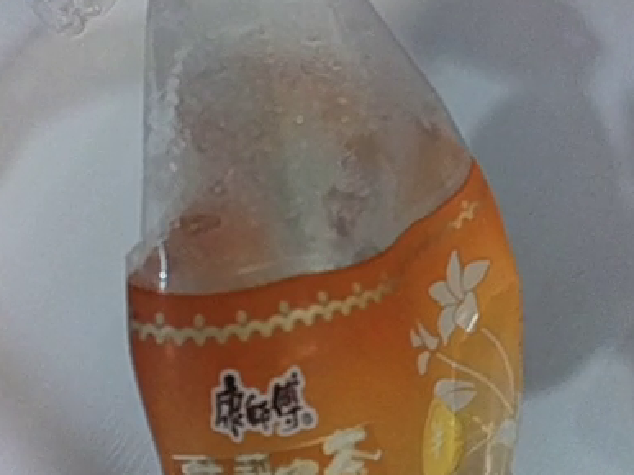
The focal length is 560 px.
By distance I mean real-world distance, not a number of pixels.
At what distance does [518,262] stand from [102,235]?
297mm

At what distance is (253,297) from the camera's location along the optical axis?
0.172 ft

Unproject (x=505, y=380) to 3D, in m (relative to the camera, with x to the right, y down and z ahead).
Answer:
(0.023, 0.018, 0.064)

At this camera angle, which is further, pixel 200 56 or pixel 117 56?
pixel 117 56

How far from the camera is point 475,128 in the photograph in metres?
0.377

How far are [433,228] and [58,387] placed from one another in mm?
387

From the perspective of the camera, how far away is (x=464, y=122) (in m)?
0.379

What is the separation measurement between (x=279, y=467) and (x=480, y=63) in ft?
1.290

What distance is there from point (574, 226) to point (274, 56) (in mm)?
333

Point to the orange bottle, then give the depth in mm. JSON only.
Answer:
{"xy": [328, 341], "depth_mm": 53}

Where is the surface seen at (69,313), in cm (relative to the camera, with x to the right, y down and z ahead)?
(-18.4, 5.9, 38.7)

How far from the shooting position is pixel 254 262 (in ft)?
0.177

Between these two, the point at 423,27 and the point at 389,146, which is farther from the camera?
the point at 423,27

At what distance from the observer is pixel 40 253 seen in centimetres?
40.7

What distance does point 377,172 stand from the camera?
61mm

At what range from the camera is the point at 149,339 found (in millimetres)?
54

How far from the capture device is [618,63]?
1.222 feet
